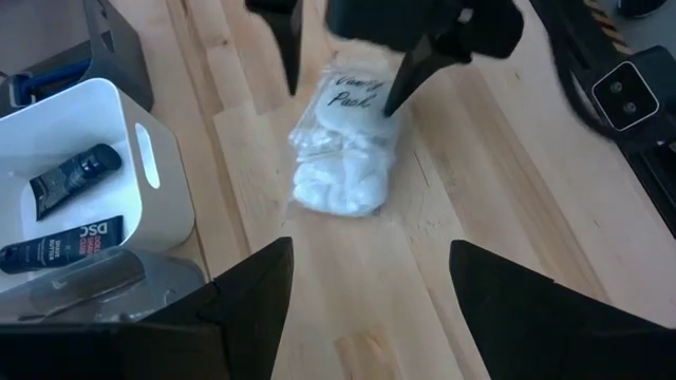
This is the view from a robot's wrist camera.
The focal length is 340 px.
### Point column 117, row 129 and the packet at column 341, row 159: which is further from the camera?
Point column 117, row 129

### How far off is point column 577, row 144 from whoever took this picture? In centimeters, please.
28.1 cm

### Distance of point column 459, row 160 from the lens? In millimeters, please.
293 mm

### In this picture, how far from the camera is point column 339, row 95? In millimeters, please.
292 mm

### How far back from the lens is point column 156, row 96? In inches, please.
14.0 in

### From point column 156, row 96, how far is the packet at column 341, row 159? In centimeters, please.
21.9 cm

